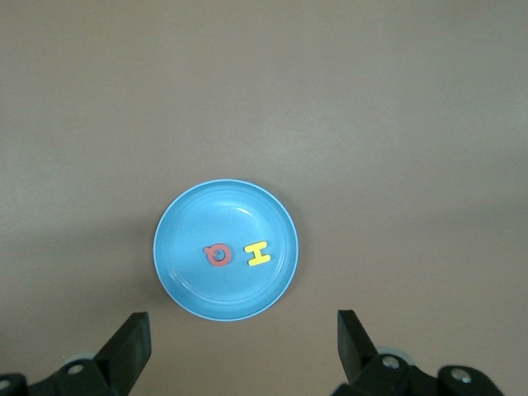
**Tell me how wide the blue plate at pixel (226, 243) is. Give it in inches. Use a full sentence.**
The blue plate at pixel (226, 243) is approximately 7.8 inches in width.

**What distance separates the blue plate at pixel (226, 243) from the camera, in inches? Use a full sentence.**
The camera depth at the blue plate at pixel (226, 243) is 17.9 inches.

